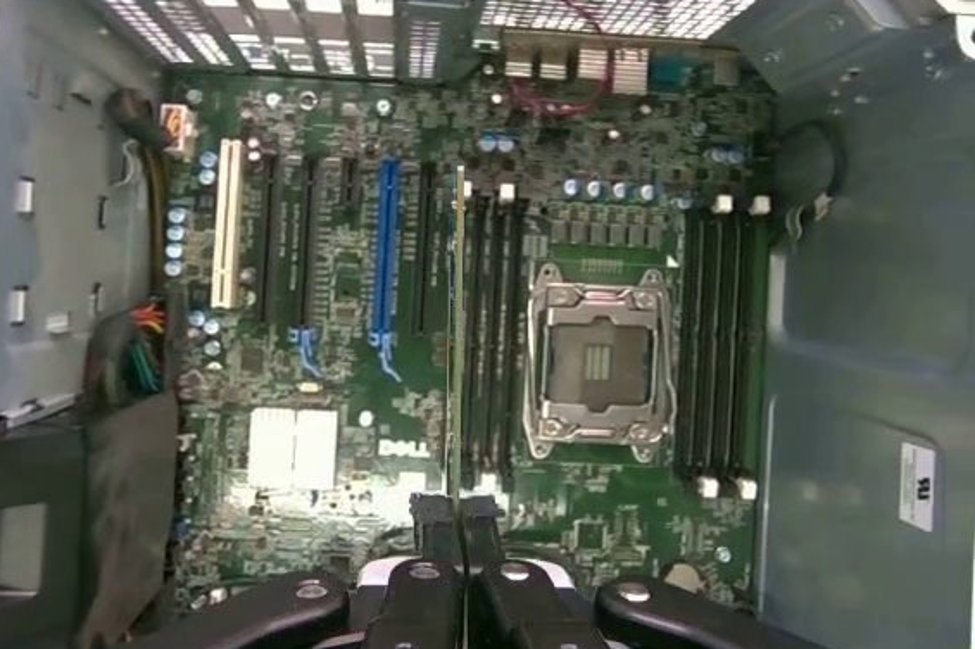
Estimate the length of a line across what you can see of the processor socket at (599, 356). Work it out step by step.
Physical size ≈ 8.3 cm
Opposite edges: (598, 442), (600, 284)
Size in the image = √((600 − 598)² + (442 − 284)²) = 158 px
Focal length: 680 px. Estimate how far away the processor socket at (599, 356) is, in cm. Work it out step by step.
Distance = focal length × physical size / size in the image = 680 × 8.3 / 158 = 35.7 cm
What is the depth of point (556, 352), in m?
0.361
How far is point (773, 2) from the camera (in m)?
0.276
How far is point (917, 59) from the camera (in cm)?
25.3
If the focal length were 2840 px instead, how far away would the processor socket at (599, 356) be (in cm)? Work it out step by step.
Distance = focal length × physical size / size in the image = 2840 × 8.3 / 158 = 149.2 cm
